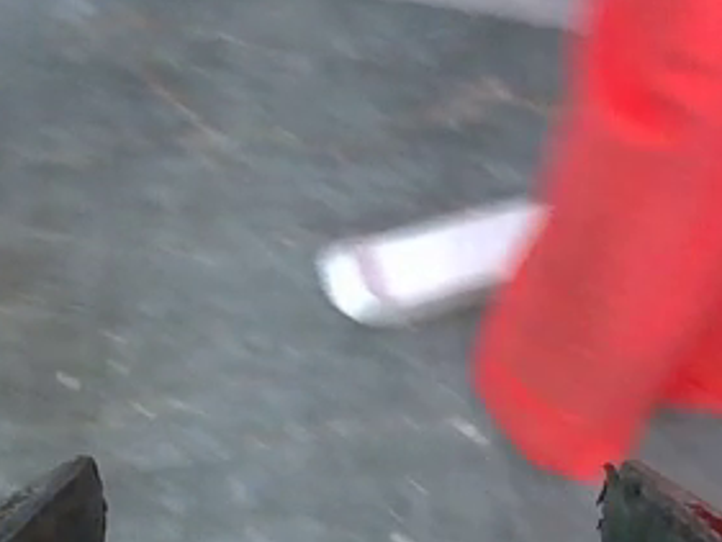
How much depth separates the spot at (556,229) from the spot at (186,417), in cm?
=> 15.0
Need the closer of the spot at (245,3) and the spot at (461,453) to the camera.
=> spot at (461,453)
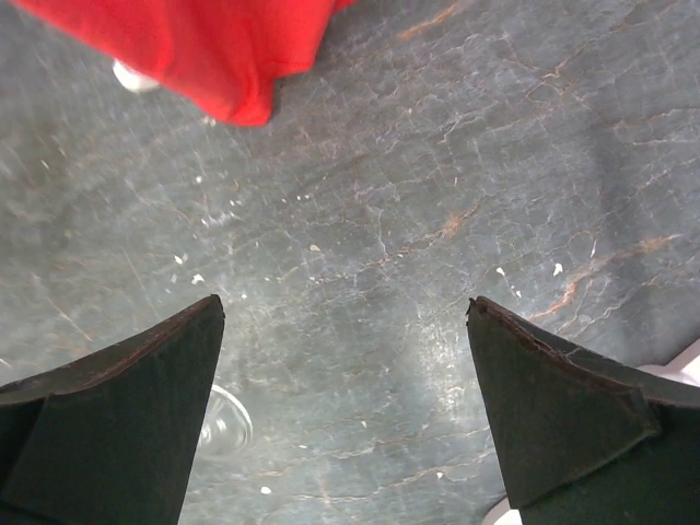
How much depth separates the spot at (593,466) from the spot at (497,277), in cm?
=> 28.9
